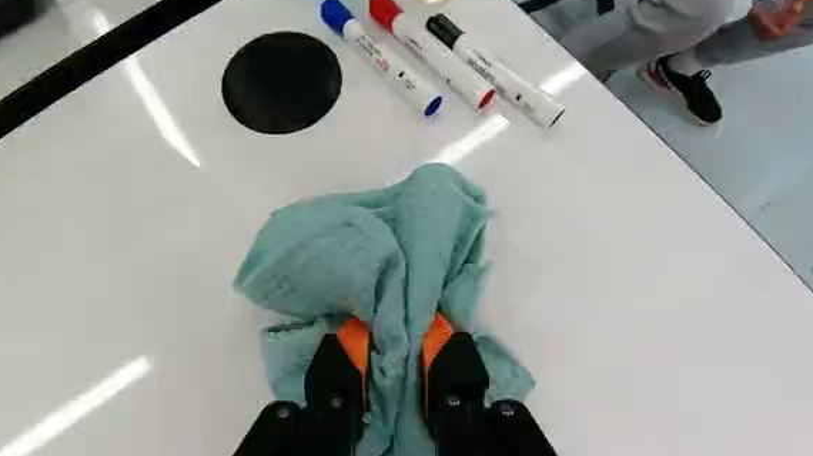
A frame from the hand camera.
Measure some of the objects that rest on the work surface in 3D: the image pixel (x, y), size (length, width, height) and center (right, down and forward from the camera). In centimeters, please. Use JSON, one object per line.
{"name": "black marker", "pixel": [537, 104], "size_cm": [11.7, 1.8, 1.7], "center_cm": [6.2, -11.3, 26.3]}

